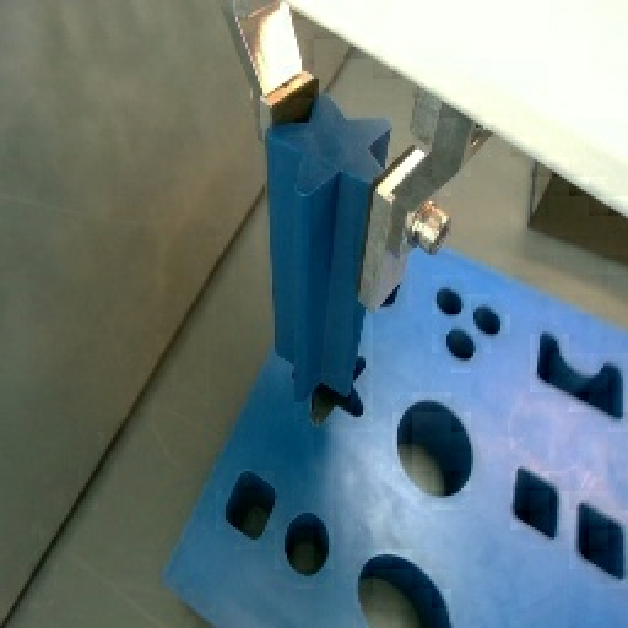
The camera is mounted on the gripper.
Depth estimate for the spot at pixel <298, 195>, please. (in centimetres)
11.2 cm.
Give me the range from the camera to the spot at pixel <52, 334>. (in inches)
9.2 in.
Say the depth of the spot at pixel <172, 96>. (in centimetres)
30.8 cm.
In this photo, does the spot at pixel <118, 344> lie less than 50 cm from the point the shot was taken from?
Yes.
